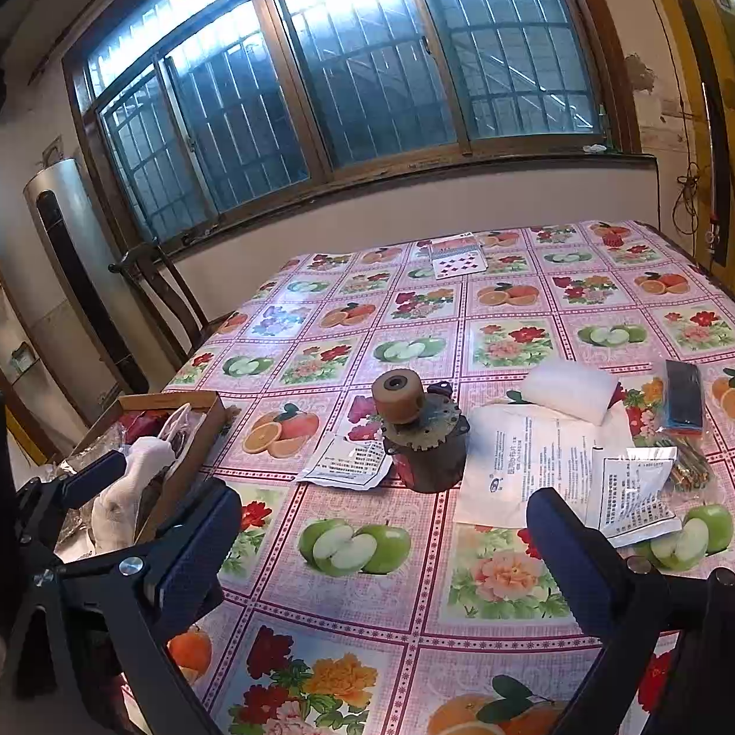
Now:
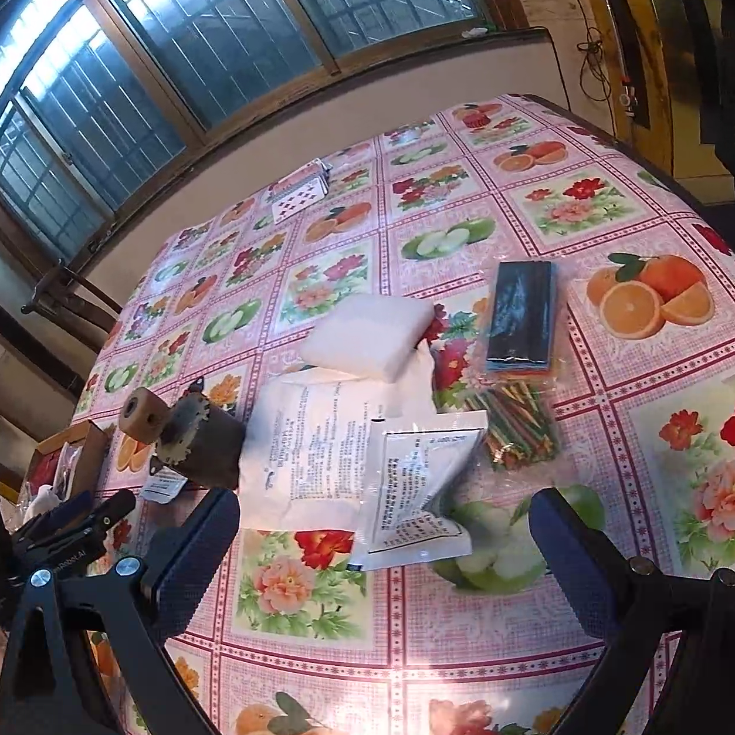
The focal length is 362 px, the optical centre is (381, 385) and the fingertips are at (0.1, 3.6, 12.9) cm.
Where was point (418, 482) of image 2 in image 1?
[633, 492]
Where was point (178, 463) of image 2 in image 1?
[426, 449]
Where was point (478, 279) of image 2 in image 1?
[642, 369]
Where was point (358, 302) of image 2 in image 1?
[563, 365]
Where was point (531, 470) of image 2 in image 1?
[692, 492]
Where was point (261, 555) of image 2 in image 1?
[481, 549]
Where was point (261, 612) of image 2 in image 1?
[481, 600]
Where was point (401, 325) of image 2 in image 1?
[604, 389]
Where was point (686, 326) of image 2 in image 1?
out of view
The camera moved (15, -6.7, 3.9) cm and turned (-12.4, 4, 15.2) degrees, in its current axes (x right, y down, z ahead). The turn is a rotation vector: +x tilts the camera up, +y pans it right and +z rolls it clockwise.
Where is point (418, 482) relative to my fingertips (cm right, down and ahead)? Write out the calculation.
Match in image 1: (633, 492)
Lens distortion: too large to triangulate
Estimated depth ≈ 17.6 cm
Right of the camera ≈ 1.9 cm
Down from the camera ≈ 4.9 cm
From the fingertips = (right, down, depth) - fingertips = (1.9, 4.9, 17.6) - (0.1, 3.6, 12.9) = (1.8, 1.3, 4.7) cm
Would closing now pinch that exact spot? no
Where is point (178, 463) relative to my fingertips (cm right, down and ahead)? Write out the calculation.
Match in image 1: (426, 449)
Lens distortion: too large to triangulate
Estimated depth ≈ 20.5 cm
Right of the camera ≈ -13.2 cm
Down from the camera ≈ 5.1 cm
From the fingertips = (right, down, depth) - fingertips = (-13.2, 5.1, 20.5) - (0.1, 3.6, 12.9) = (-13.3, 1.5, 7.6) cm
Would closing now pinch that exact spot? no
